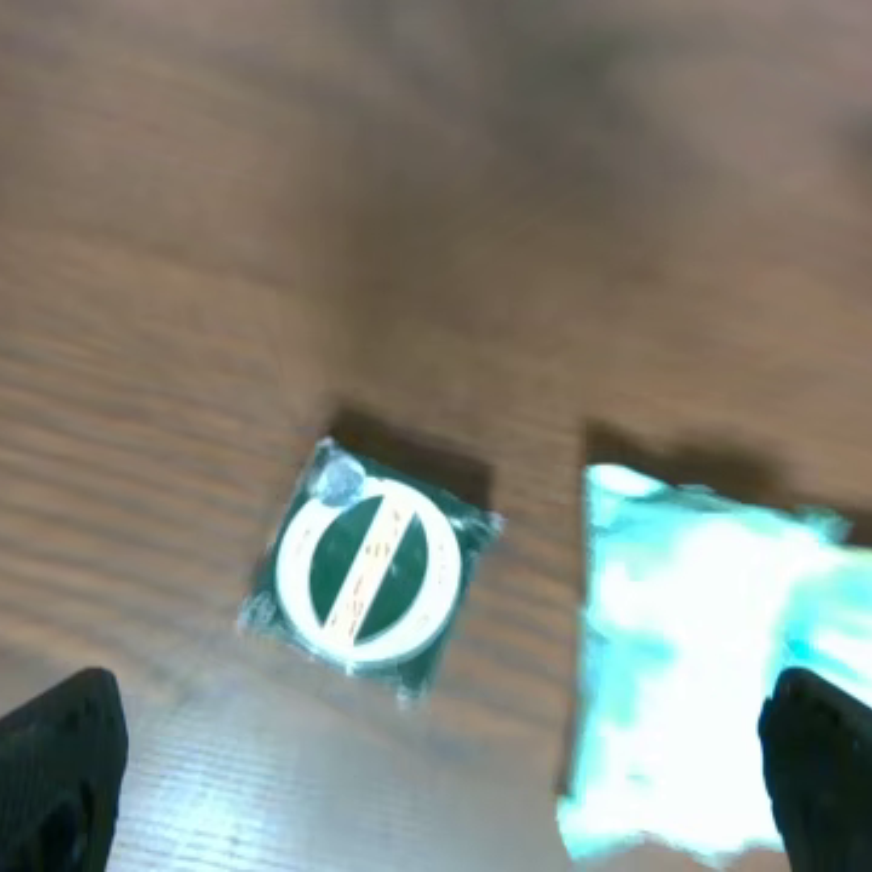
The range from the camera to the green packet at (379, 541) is 24.2 cm.
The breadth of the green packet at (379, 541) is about 6.1 cm.
